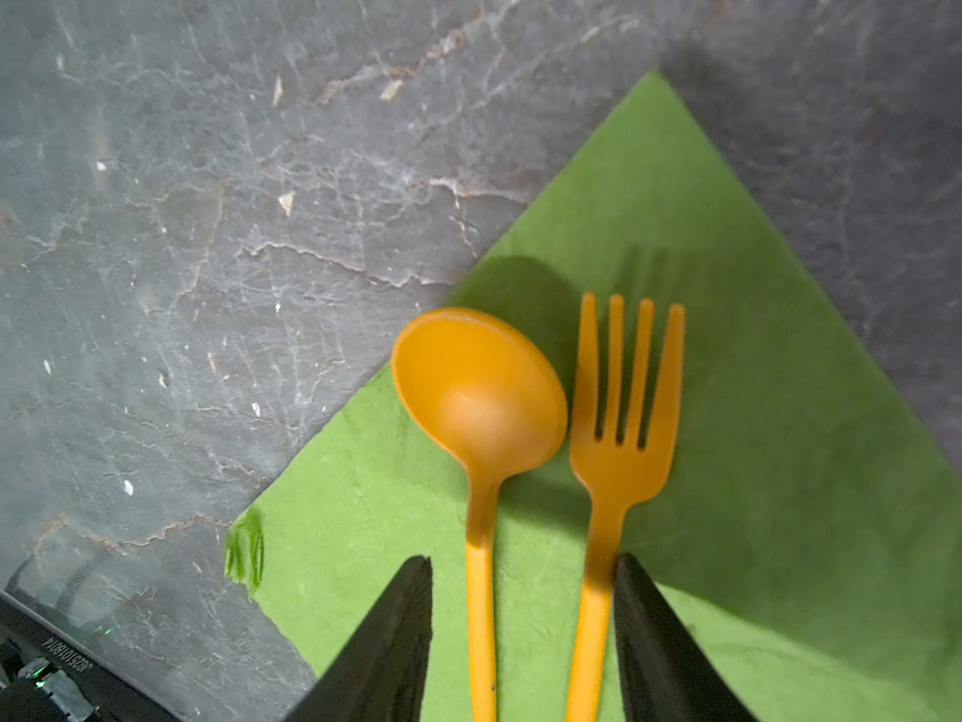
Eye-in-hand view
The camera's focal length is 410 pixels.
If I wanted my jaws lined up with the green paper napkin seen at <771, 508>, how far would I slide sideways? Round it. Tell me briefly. Best guess: 5 centimeters to the right.
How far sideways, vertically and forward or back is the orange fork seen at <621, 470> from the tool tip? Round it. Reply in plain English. 2 centimeters to the right, 3 centimeters up and 1 centimeter forward from the fingertips.
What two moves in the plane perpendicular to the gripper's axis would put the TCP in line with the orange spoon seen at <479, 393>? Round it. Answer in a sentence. Translate 1 centimeter to the left and 4 centimeters up.
